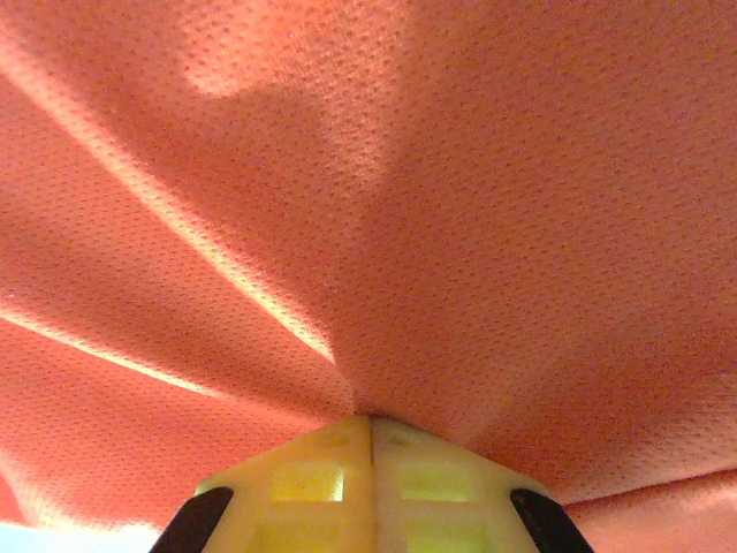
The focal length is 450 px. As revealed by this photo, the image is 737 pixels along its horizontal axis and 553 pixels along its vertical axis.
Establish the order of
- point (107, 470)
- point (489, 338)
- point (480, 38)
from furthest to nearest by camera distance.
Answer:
point (107, 470) → point (489, 338) → point (480, 38)

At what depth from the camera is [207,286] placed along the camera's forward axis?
3.23 inches

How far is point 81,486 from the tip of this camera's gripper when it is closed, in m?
0.070

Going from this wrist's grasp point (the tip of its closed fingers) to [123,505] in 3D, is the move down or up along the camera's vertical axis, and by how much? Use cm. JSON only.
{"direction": "down", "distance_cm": 2.0}

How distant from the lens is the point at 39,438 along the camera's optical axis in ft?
0.327

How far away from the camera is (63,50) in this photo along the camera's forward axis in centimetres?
6.5

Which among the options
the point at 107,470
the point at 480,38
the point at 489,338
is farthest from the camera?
the point at 107,470

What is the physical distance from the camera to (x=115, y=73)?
2.66 inches

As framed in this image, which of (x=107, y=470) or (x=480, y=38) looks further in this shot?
(x=107, y=470)

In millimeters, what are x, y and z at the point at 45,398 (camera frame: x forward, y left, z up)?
(96, 69, -26)

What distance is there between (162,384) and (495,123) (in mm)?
81

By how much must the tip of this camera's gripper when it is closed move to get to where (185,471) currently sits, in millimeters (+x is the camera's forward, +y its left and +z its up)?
(7, 42, -10)

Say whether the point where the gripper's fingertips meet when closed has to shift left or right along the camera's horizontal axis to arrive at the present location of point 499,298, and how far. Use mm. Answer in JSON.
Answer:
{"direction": "right", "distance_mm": 21}

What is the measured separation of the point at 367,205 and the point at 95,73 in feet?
0.149

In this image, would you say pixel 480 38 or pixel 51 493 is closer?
pixel 480 38

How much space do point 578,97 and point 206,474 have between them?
0.336ft

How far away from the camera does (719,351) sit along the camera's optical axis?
0.073 meters

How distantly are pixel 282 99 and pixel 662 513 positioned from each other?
105 mm

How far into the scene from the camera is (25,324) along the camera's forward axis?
86mm

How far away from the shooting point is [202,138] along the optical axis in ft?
0.236

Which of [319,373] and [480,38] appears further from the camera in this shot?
[319,373]

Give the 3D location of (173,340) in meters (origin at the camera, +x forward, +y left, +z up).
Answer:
(0.086, 0.037, -0.012)

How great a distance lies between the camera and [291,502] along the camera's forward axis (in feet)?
0.201

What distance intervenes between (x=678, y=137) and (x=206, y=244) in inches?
2.91

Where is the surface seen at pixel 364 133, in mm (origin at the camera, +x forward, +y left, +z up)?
(68, 0, 22)

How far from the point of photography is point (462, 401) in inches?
3.44

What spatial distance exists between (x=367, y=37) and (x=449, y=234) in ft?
0.105
